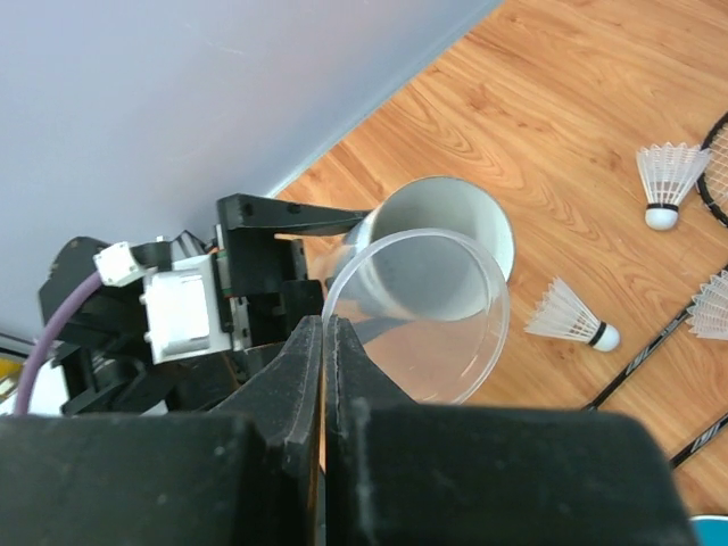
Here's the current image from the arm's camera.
- the spot at pixel (469, 200) z-depth: 0.219 meters
- the spot at pixel (400, 306) compared to the spot at pixel (673, 357), nearer: the spot at pixel (400, 306)
- the spot at pixel (543, 154) observed depth: 0.593 meters
- closer: the spot at pixel (57, 129) or the spot at pixel (509, 39): the spot at pixel (57, 129)
- straight-line distance the spot at pixel (57, 129) to the spot at pixel (400, 306): 0.524 meters
- camera range to the spot at pixel (149, 209): 0.671 meters
